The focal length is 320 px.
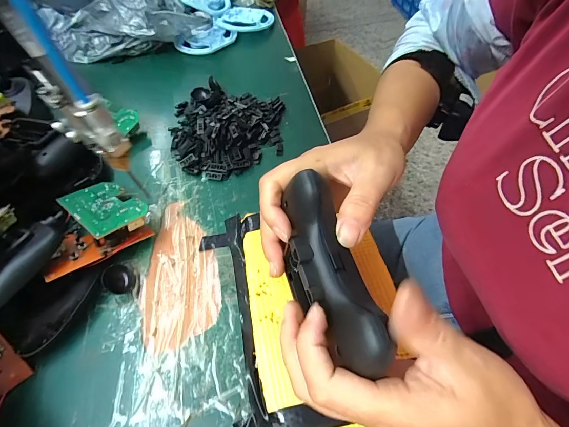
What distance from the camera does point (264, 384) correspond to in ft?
0.758

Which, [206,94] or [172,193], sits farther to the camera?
[206,94]

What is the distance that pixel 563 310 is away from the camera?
0.170m

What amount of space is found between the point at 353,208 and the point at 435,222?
26.1 cm

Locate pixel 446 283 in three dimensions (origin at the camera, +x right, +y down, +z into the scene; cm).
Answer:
(17.4, 7.5, 34.2)

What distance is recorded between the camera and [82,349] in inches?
10.38

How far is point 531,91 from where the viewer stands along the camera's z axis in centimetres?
19.6

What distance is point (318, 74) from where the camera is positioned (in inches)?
45.80

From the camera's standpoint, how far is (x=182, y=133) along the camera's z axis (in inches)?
15.89

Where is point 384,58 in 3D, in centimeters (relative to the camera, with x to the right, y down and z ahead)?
(58.7, -91.0, 186.8)

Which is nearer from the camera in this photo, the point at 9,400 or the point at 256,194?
the point at 9,400

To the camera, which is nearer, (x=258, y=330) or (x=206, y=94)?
(x=258, y=330)

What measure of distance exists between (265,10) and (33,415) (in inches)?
25.56

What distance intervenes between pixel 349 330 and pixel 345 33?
2.244 metres

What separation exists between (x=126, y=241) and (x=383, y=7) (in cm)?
254.2

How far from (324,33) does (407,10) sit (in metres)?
0.644

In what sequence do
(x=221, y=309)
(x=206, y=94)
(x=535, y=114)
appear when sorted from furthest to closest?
1. (x=206, y=94)
2. (x=221, y=309)
3. (x=535, y=114)

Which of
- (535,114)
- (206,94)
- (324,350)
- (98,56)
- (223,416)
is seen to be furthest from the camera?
(98,56)

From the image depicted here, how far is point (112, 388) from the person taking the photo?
247 millimetres

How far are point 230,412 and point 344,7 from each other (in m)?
2.525

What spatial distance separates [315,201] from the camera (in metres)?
0.191

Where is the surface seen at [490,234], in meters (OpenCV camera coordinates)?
(0.137, 0.014, 0.210)

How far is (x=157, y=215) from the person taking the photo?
340 millimetres
